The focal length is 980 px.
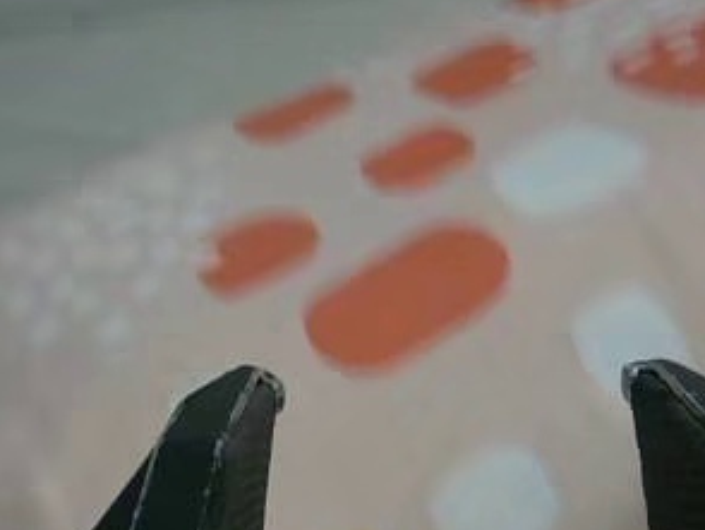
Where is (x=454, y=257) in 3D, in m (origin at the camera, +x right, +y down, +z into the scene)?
(0.037, -0.002, 0.348)

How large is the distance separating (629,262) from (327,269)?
107 mm

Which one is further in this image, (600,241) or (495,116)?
(495,116)

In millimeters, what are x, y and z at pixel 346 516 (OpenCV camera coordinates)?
(-1, 76, 294)

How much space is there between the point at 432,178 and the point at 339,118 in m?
0.08

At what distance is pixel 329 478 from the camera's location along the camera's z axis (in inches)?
11.83

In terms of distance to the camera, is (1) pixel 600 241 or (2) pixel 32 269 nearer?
(1) pixel 600 241

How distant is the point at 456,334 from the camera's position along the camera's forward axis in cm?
32.6

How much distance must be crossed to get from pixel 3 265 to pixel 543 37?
26.6 centimetres

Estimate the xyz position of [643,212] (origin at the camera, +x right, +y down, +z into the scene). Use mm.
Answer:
(104, -19, 345)

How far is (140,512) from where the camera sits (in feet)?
0.26

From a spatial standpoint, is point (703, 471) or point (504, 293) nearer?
point (703, 471)

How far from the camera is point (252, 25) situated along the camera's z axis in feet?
3.02

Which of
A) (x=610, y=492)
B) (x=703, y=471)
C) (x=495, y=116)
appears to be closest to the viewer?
(x=703, y=471)

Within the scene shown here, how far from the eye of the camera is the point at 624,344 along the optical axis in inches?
12.45

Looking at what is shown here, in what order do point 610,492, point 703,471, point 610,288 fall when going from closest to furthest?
1. point 703,471
2. point 610,492
3. point 610,288

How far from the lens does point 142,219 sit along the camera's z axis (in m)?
0.42

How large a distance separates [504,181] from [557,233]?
36mm

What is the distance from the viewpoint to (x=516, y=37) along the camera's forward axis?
46.6 centimetres

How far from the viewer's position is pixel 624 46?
432 mm

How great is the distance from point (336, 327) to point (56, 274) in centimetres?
13.9

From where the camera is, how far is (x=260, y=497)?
104mm

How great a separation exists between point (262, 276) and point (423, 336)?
0.07 meters
